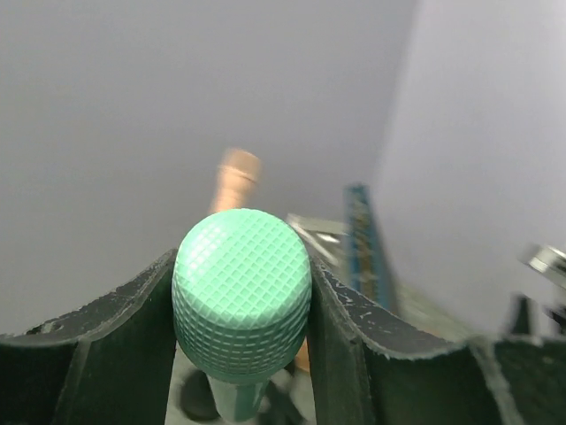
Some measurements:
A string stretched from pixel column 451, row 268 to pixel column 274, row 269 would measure 0.957 m.
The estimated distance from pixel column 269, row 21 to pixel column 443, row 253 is 0.677 m.
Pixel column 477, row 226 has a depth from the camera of 0.890 m.
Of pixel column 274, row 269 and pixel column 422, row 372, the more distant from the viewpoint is pixel column 274, row 269.
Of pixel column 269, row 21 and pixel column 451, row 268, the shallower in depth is pixel column 269, row 21.
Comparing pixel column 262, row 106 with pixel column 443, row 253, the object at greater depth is pixel column 443, row 253.
